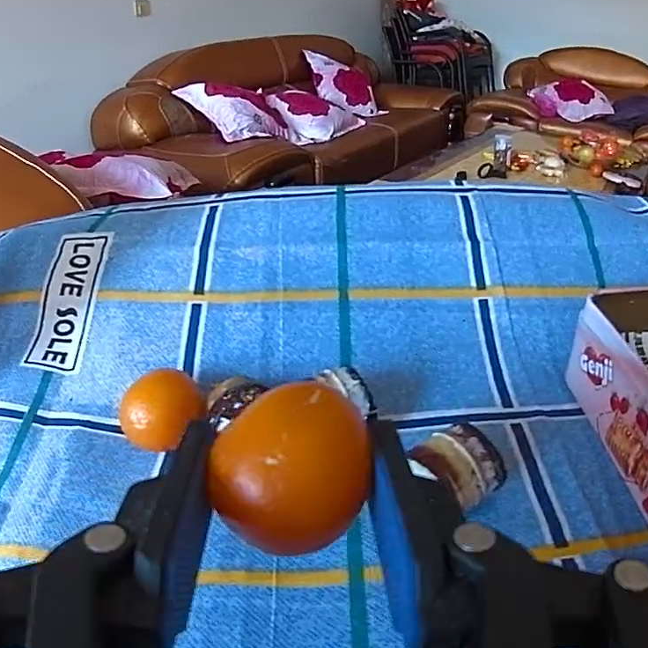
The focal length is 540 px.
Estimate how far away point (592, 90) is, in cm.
288.4
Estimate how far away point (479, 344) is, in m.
0.276
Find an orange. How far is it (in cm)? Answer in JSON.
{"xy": [292, 467], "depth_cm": 9.7}
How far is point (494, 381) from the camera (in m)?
0.259
